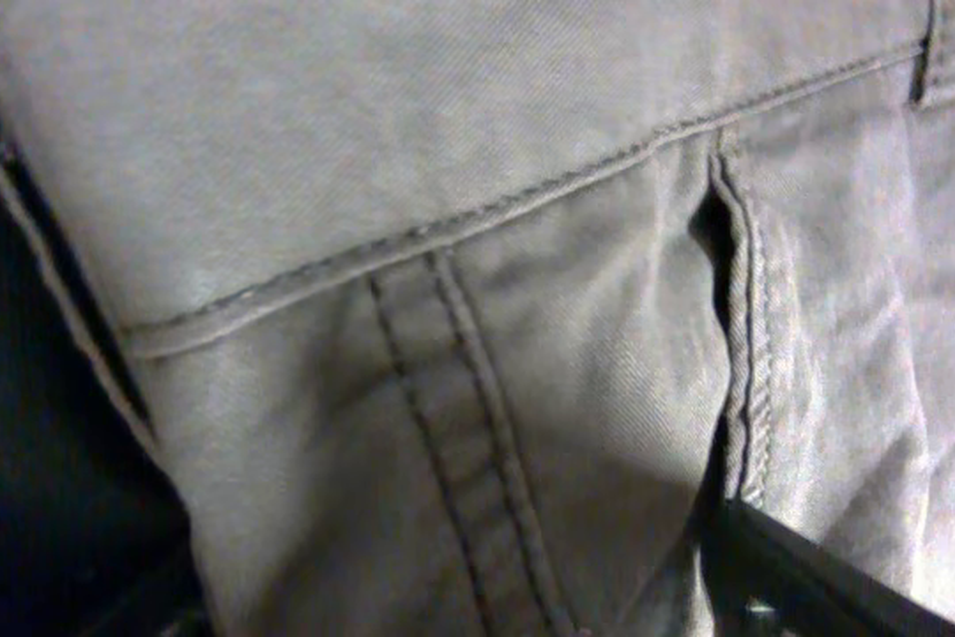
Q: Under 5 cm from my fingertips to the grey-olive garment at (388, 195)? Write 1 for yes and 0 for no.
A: 0
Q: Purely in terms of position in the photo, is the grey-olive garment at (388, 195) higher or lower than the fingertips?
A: higher
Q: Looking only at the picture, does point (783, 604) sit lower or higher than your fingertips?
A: lower
